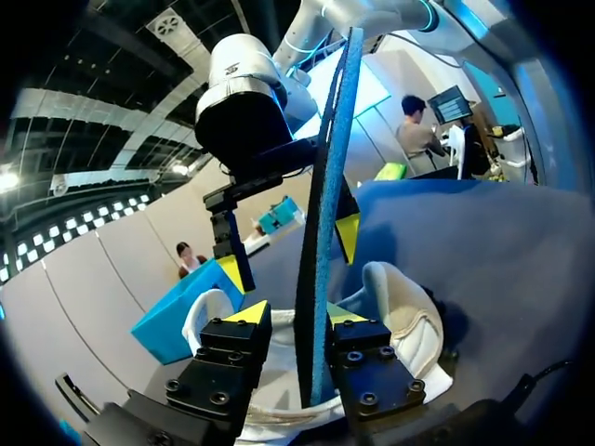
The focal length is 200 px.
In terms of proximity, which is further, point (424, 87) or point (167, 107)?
point (167, 107)

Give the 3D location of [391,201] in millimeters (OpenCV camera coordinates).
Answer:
(275, -76, 514)

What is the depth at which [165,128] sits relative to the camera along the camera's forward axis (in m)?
3.85

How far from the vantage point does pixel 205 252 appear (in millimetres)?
2376

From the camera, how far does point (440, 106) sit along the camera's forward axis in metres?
1.51

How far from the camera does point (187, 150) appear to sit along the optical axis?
530.2cm

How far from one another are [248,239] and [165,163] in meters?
5.43

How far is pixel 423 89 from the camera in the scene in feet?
5.41

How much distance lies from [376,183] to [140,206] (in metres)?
6.84

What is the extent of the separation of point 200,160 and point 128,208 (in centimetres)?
293.4

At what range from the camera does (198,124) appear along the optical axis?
11.1 cm

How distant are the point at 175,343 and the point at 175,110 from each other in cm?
522.7

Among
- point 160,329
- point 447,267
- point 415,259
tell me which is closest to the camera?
point 447,267

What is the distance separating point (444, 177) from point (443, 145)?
46.23 inches

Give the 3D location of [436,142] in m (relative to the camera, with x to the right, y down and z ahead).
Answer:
(1.217, -0.737, 1.264)

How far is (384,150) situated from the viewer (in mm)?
1824

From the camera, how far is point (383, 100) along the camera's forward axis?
52.70 inches

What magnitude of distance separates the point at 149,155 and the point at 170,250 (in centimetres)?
440.6

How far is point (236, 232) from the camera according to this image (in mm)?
177

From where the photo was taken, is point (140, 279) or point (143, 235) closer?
point (140, 279)

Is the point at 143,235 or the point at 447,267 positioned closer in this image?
the point at 447,267

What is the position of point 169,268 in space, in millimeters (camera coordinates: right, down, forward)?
(-1505, 481, 1966)

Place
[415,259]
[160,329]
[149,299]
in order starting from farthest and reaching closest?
[149,299], [160,329], [415,259]
